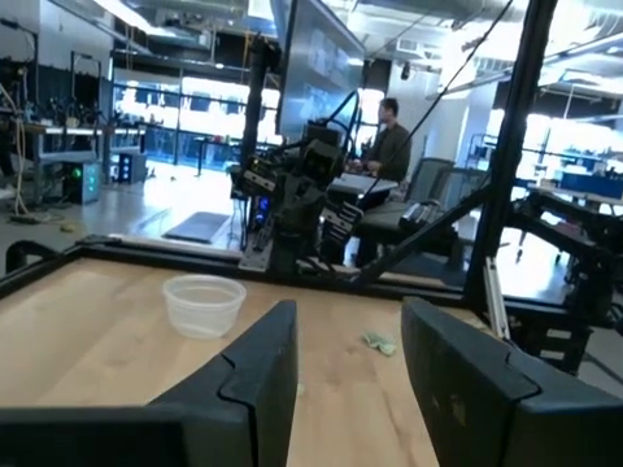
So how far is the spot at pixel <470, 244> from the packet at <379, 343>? 23.3 inches
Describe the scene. Dark gripper fingers reach over a light wooden tabletop holding a clear plastic container and a small pale green item. Behind the table's black frame are robot arms, a large screen and a person sitting near some chairs. The background is a bright, open workshop with large windows and workbenches.
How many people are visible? One person is visible.
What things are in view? In view are a clear plastic container, a small pale green item, a wooden tabletop, dark gripper fingers, robot arms, black frame bars, a large screen, chairs and a seated person.
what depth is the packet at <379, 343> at 23.0 inches
